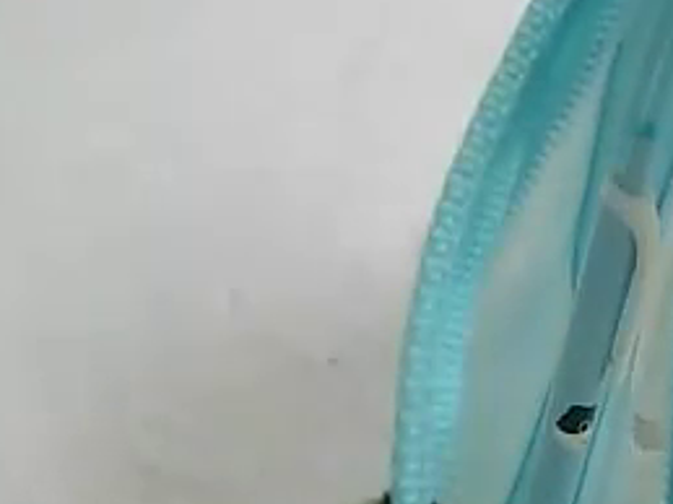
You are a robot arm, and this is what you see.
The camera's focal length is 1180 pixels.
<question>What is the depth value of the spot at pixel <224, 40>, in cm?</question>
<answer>35.0cm.</answer>
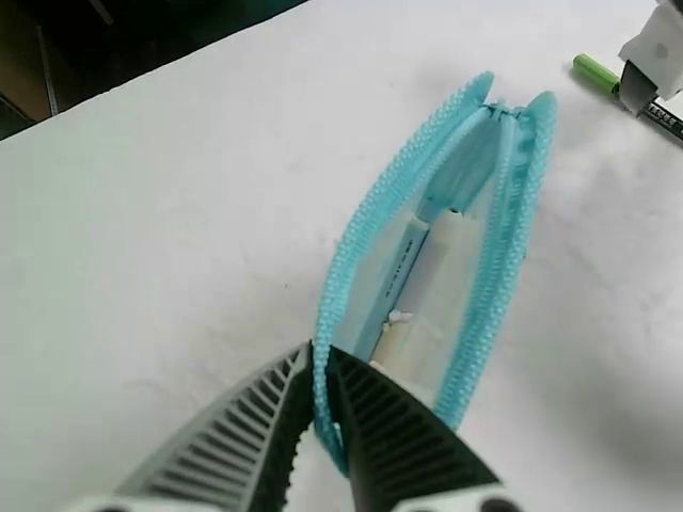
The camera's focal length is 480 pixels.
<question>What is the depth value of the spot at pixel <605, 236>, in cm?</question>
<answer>29.0cm.</answer>
